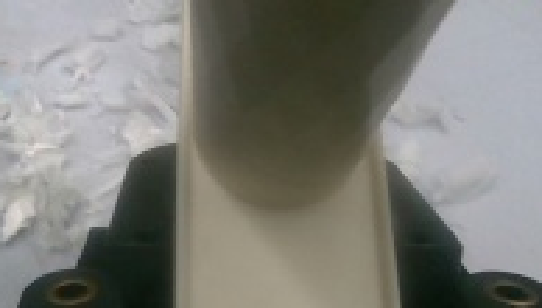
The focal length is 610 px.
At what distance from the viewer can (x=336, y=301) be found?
0.078 m

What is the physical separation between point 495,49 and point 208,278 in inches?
14.03

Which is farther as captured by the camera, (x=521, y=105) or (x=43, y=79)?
(x=521, y=105)

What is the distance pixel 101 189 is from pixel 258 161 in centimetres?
19.2

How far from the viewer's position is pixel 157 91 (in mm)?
304

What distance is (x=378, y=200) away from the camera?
87 millimetres

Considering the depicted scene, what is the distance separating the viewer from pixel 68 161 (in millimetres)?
263

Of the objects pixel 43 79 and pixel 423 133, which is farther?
pixel 423 133

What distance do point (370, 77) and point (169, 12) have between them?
0.975 feet

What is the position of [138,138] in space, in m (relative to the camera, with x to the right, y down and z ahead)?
(-0.063, -0.007, 0.281)

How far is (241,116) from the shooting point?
77mm

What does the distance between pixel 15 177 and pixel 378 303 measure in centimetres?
21.1

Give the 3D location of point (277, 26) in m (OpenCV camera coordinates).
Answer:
(0.001, -0.013, 0.064)

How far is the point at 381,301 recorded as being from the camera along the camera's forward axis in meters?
0.078

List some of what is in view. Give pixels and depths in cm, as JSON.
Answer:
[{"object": "brush", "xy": [317, 12], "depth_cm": 6.1}]

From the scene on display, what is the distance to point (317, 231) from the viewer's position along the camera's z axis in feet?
0.274

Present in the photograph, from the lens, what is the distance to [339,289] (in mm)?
79

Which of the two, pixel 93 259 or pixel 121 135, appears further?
pixel 121 135
